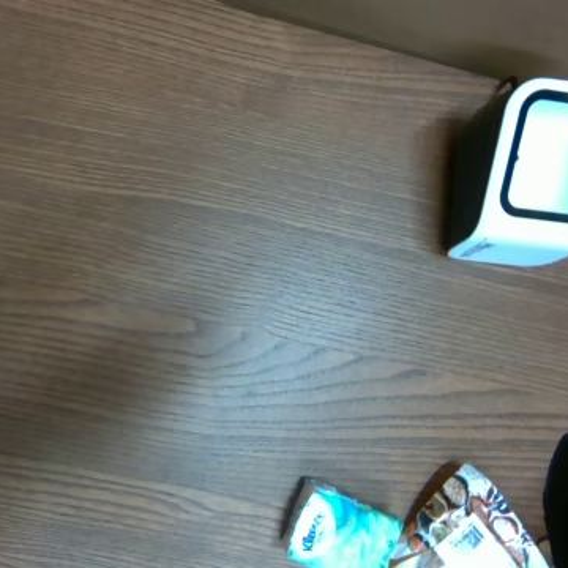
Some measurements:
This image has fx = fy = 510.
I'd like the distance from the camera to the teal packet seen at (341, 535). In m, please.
0.358
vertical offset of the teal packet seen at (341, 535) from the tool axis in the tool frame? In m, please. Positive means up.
-0.243
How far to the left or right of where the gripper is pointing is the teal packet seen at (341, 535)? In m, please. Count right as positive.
0.081
